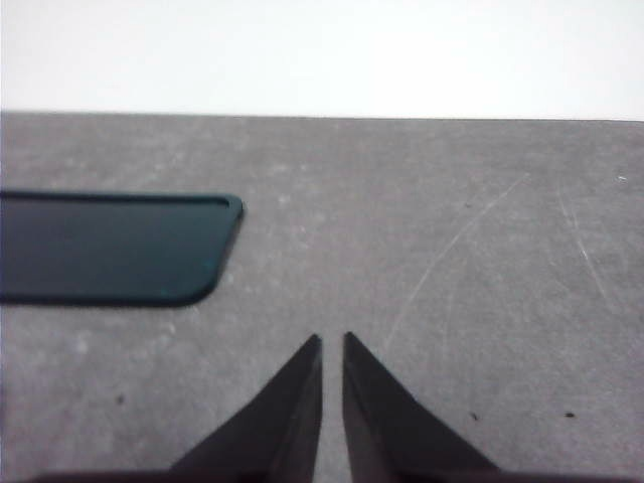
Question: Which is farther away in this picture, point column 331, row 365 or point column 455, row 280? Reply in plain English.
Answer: It would be point column 455, row 280.

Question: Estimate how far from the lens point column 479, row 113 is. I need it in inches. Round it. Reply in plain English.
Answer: Close to 27 inches.

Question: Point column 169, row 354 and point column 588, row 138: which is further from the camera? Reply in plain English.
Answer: Point column 588, row 138 is farther.

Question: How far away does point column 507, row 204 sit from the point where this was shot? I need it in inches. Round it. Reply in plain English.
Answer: Somewhere near 18 inches.

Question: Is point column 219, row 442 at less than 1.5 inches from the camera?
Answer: No.

